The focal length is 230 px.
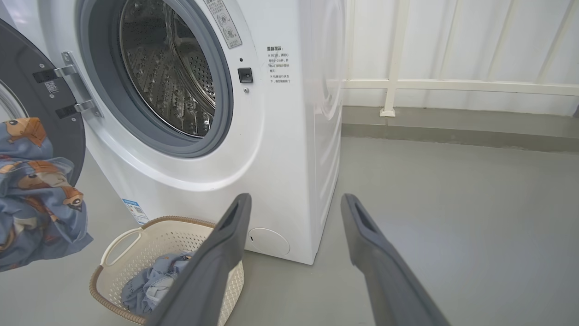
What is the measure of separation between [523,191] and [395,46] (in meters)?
0.693

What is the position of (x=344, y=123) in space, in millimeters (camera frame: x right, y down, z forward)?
(260, -190, 1099)

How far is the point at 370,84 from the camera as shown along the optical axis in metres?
1.044

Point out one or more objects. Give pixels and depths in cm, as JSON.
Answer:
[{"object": "basket", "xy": [178, 220], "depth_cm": 55.6}]

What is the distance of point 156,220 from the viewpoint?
55.5 cm

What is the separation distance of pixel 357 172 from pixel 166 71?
0.712 meters

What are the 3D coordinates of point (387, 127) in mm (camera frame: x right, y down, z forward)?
(451, -167, 1060)

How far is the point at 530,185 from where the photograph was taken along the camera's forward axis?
2.380 ft

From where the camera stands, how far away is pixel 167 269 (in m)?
0.522

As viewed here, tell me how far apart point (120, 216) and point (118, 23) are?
2.054ft

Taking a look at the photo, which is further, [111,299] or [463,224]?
[463,224]

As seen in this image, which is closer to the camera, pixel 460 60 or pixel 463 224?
pixel 463 224

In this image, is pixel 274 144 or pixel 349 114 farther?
pixel 349 114

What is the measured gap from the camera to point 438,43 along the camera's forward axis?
94.6 cm

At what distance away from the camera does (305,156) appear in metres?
0.368

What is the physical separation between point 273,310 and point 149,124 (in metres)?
0.487

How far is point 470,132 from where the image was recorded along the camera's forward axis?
0.951m

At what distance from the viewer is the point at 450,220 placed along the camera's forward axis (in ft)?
2.110
